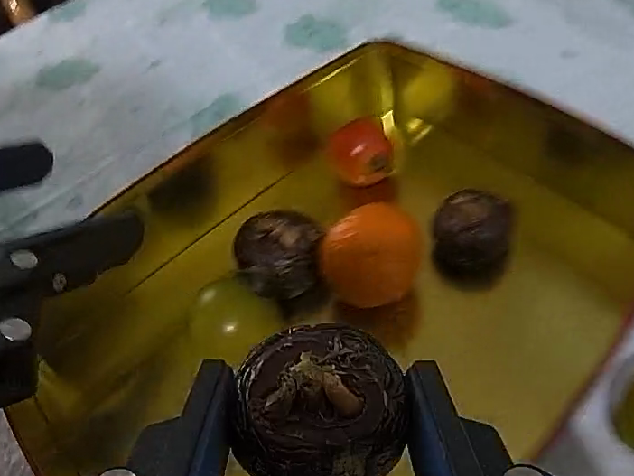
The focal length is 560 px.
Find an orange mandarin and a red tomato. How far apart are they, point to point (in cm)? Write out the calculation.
Orange mandarin: at (371, 254), depth ~ 19.7 cm
Red tomato: at (362, 152), depth ~ 24.9 cm
Gap across the image ~ 4.4 cm
Depth gap = 24.9 - 19.7 = 5.2 cm
Straight-line distance = sqrt(gap across the image**2 + depth gap**2) = sqrt(4.4**2 + 5.2**2) = 6.8 cm
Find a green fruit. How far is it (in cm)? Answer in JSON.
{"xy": [231, 317], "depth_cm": 19.1}
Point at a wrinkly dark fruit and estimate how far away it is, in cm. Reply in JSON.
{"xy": [319, 425], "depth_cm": 9.9}
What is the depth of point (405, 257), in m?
0.199
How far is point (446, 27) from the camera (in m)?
0.367
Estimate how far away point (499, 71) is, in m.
0.323
